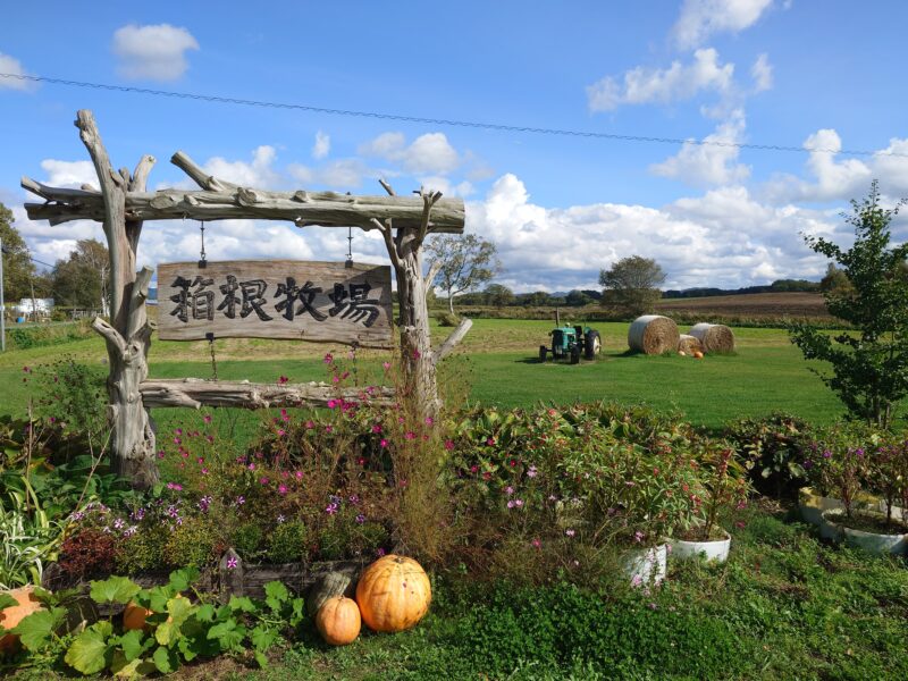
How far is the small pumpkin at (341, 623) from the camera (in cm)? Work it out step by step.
Opposite edges: (338, 595), (338, 646)
Real size ≈ 30.7 cm
Apparent size = 646 − 595 = 51 px
Focal length ≈ 640 px
Distance from the camera = focal length × real size / apparent size = 640 × 30.7 / 51 = 385.3 cm
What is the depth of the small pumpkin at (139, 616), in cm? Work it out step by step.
Opposite edges: (123, 613), (152, 613)
Real size ≈ 17.9 cm
Apparent size = 152 − 123 = 29 px
Distance from the camera = focal length × real size / apparent size = 640 × 17.9 / 29 = 395.0 cm
